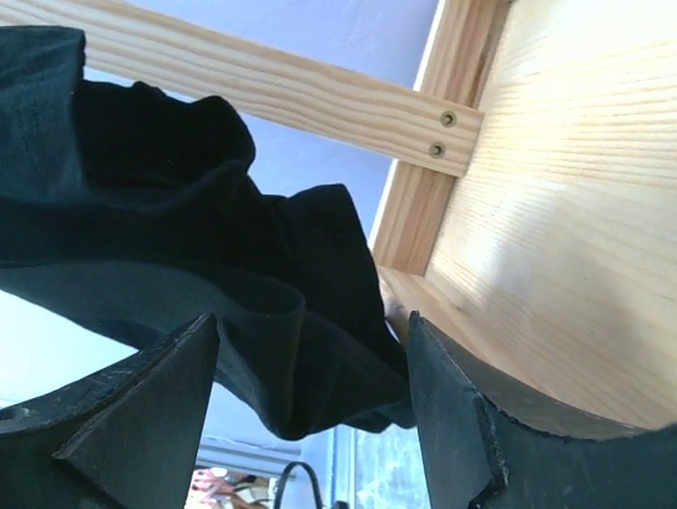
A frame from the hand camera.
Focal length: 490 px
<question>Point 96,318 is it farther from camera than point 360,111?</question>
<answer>no</answer>
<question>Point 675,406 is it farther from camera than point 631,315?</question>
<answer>no</answer>
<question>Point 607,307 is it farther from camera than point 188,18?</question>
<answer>no</answer>
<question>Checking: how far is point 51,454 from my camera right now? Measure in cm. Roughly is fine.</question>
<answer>Somewhere near 6 cm.</answer>
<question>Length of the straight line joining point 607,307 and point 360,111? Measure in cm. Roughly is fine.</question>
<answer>Estimated: 22 cm.</answer>
